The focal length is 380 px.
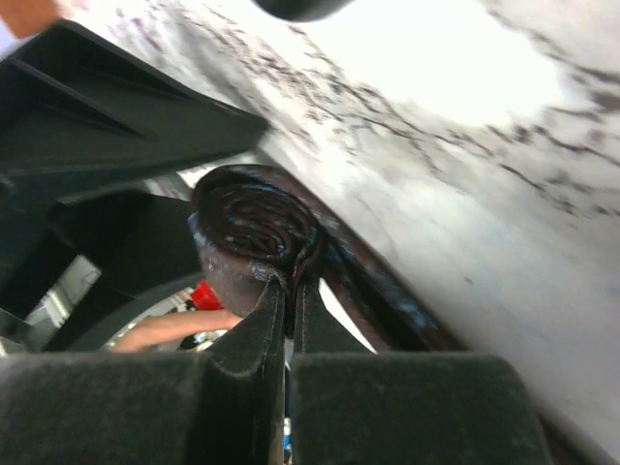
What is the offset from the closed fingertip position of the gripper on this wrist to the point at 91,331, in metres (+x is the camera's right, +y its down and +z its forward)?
(-0.093, 0.024, 0.020)

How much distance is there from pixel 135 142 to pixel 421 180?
0.297 ft

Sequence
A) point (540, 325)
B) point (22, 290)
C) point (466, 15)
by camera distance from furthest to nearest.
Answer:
point (22, 290) → point (540, 325) → point (466, 15)

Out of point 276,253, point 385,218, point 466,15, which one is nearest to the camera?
point 466,15

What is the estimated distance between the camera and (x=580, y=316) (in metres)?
0.07

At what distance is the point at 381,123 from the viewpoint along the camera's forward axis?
0.274ft

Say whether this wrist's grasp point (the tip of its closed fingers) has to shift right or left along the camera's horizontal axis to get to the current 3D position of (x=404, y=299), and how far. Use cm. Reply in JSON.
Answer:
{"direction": "right", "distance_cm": 3.6}

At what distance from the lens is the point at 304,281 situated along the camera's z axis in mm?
132

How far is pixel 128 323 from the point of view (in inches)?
7.16

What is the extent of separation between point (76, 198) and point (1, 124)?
0.03 metres

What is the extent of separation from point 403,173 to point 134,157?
8.2 centimetres

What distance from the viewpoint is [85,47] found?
131 mm

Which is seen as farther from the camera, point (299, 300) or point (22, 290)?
point (22, 290)

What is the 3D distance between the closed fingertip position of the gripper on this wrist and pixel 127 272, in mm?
88

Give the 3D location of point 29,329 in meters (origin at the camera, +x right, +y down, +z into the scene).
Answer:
(-0.124, 0.042, 0.165)

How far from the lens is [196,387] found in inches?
1.34

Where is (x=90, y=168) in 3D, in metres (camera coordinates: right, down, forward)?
(-0.066, -0.020, 0.113)

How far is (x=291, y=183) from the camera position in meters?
0.14

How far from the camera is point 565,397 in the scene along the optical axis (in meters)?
0.09

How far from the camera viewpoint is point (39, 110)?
0.13 m

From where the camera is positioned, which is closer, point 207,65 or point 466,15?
point 466,15

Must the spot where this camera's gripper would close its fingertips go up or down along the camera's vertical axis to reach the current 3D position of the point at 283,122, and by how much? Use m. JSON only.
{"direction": "up", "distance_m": 0.056}

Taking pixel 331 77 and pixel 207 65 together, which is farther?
pixel 207 65

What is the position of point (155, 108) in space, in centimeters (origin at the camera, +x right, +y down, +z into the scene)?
(-5.4, -4.3, 12.9)

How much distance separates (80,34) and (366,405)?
0.502 feet
